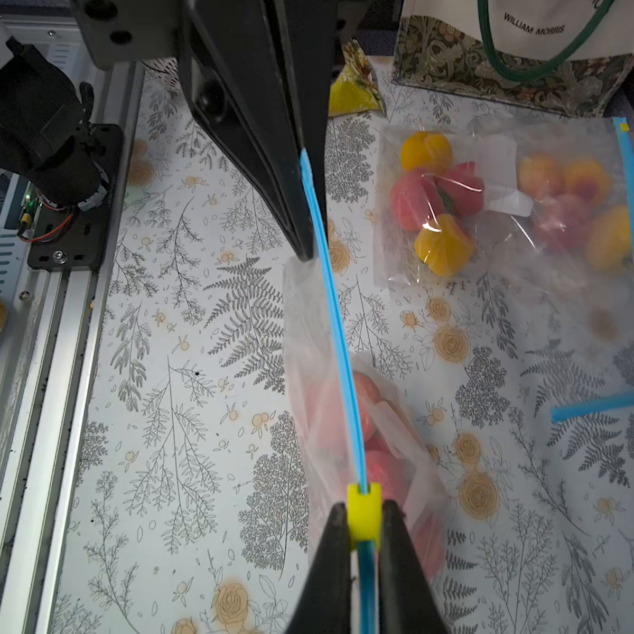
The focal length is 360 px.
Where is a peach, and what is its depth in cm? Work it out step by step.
Location: (540, 175)
Endpoints: (533, 154), (545, 199)
Span in the image = √((545 − 533)² + (199 − 154)²) = 47 px
Actual span ≈ 5.8 cm
Depth = focal length × actual span ÷ span in the image = 360 × 5.8 ÷ 47 = 44.4 cm
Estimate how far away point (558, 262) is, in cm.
46.4
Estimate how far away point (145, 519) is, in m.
0.316
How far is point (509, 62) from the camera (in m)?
0.493
